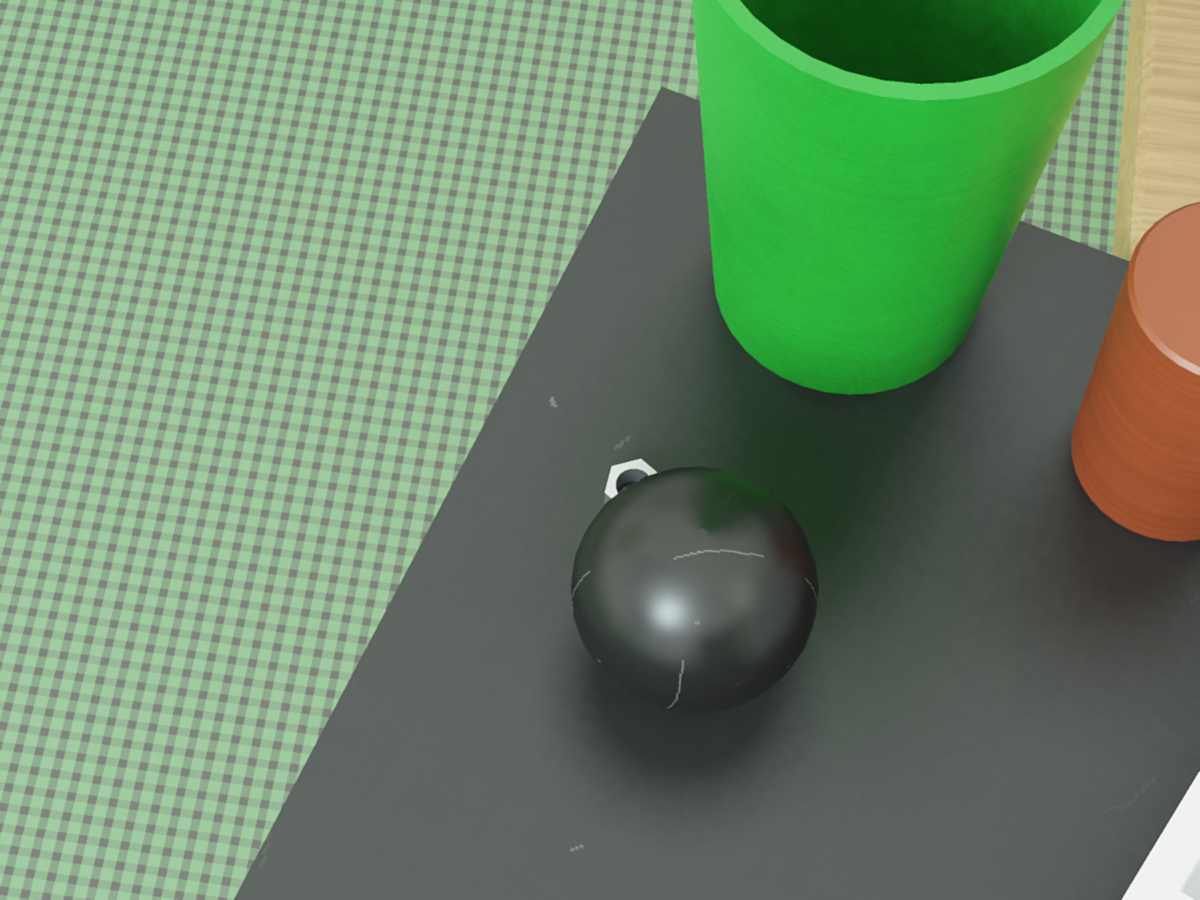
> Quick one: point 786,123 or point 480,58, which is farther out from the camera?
point 480,58
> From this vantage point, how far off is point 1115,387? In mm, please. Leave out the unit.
513
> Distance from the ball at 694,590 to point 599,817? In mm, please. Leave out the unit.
50
